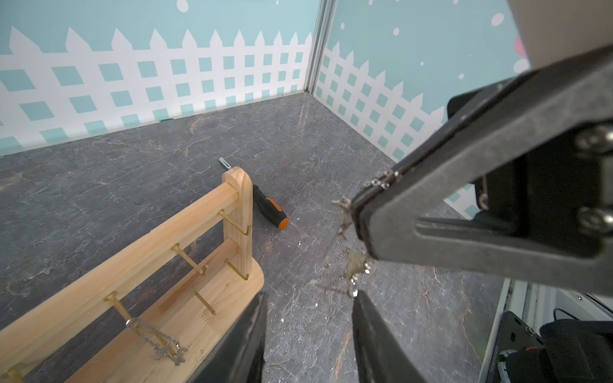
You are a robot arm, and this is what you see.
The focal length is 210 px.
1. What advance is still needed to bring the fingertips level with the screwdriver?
~249 millimetres
